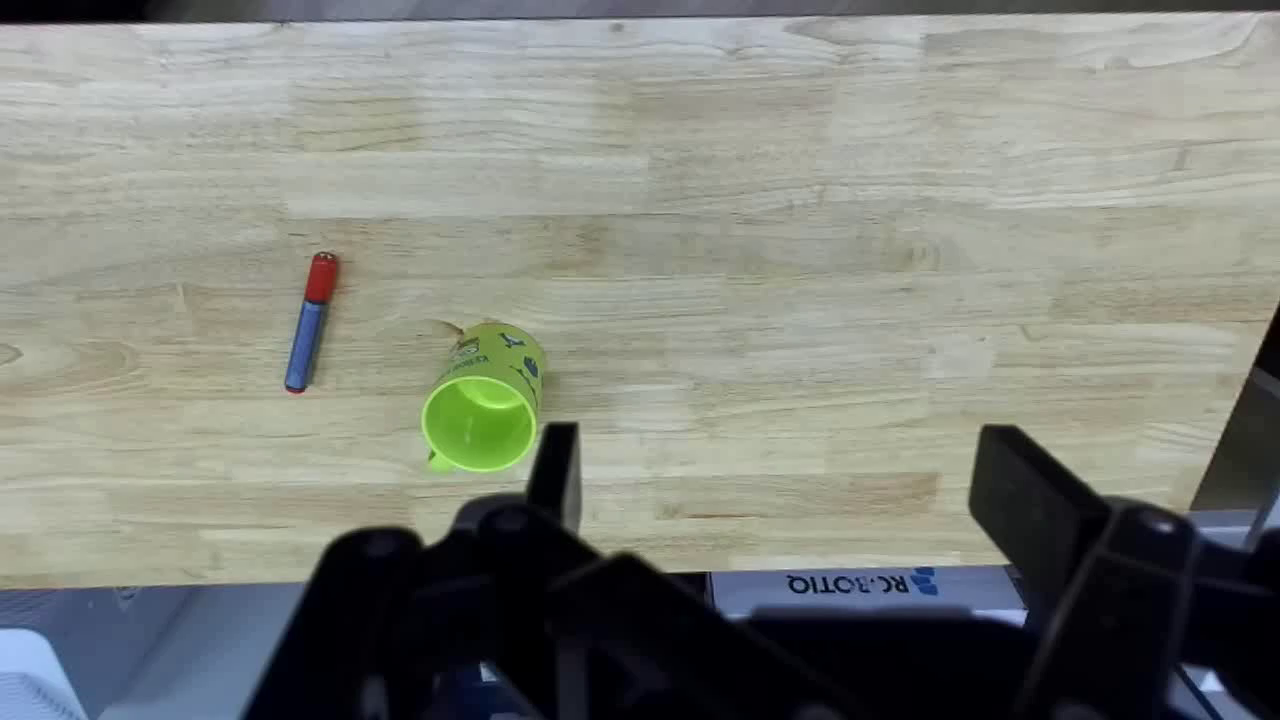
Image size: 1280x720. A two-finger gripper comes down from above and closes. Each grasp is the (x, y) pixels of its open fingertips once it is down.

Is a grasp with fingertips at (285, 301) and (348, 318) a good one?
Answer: Yes

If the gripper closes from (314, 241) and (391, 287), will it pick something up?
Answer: No

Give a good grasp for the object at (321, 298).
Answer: [[290, 315], [337, 330]]

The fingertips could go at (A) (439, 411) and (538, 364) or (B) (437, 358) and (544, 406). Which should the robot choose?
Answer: B

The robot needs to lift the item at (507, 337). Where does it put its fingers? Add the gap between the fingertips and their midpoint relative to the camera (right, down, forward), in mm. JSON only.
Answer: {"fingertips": [[429, 374], [544, 407]], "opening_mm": 90, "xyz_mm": [-121, 21, 565]}

